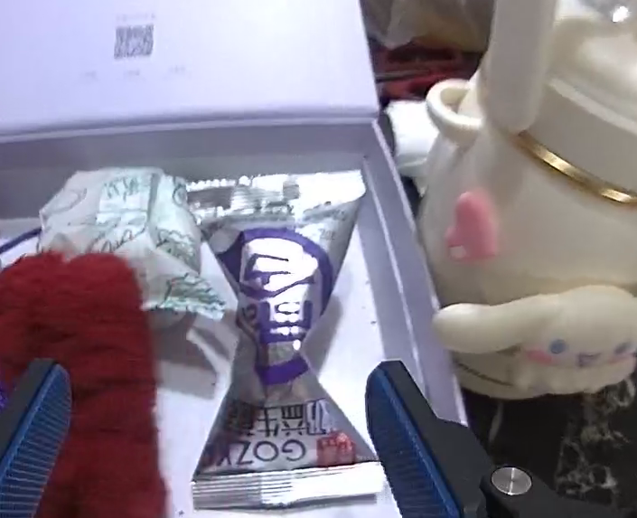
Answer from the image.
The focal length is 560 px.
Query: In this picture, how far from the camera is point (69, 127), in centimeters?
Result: 22.6 cm
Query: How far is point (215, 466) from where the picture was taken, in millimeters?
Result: 186 mm
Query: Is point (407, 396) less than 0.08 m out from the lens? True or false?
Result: false
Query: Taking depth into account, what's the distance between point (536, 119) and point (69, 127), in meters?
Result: 0.193 m
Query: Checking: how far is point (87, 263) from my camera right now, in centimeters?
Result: 16.3 cm
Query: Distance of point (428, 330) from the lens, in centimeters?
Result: 18.8 cm
